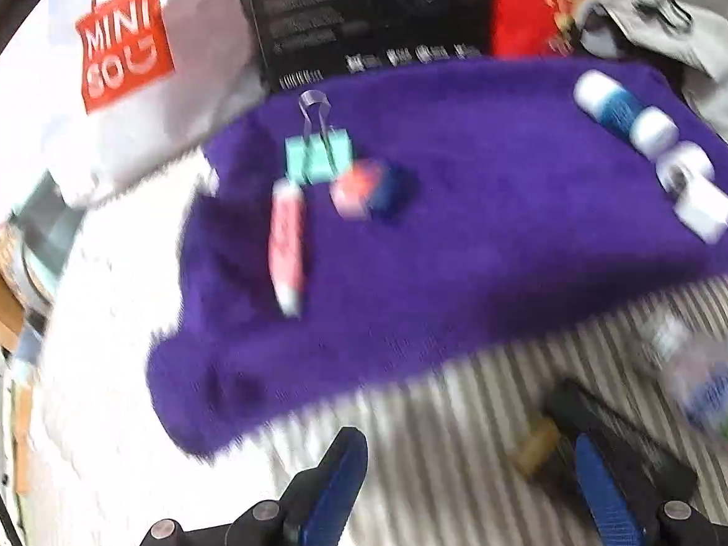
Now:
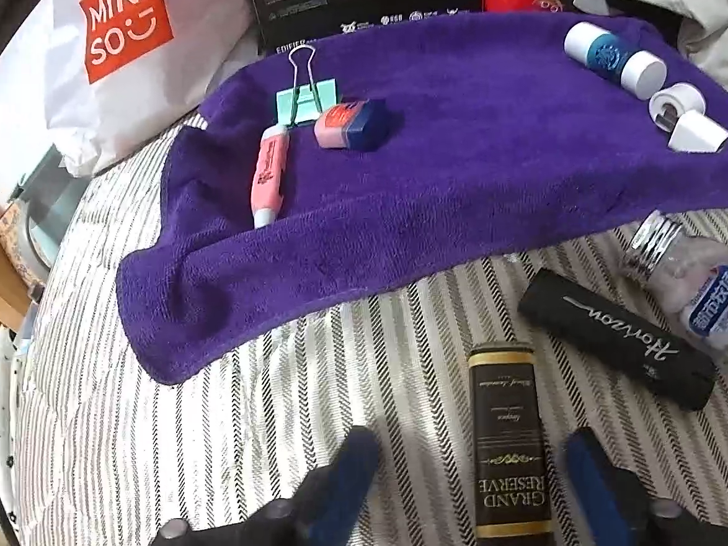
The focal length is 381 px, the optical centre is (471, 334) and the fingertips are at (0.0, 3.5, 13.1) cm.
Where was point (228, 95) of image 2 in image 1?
[236, 145]
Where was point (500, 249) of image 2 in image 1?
[521, 334]
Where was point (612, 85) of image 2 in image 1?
[621, 143]
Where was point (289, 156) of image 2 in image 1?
[306, 220]
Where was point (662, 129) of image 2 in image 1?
[669, 193]
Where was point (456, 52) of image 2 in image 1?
[469, 104]
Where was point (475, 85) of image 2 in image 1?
[489, 144]
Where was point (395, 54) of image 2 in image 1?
[408, 106]
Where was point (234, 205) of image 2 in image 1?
[254, 279]
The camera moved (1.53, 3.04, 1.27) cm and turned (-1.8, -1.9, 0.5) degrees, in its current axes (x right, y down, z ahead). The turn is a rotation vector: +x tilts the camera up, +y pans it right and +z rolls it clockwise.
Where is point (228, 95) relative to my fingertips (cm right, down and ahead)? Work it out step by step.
Match in image 1: (236, 145)
Lens distortion: too large to triangulate
Estimated depth ≈ 17.5 cm
Right of the camera ≈ -16.0 cm
Down from the camera ≈ -15.8 cm
From the fingertips = (right, down, depth) − fingertips = (-16.0, -15.8, 17.5) − (0.0, 3.5, 13.1) = (-16.0, -19.3, 4.4) cm
Between the fingers? no
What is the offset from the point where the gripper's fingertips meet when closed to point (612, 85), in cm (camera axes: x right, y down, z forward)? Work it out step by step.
Match in image 1: (621, 143)
Lens distortion: too large to triangulate
Estimated depth ≈ 22.0 cm
Right of the camera ≈ 10.3 cm
Down from the camera ≈ -18.1 cm
From the fingertips = (right, down, depth) − fingertips = (10.3, -18.1, 22.0) − (0.0, 3.5, 13.1) = (10.3, -21.6, 8.9) cm
Between the fingers? no
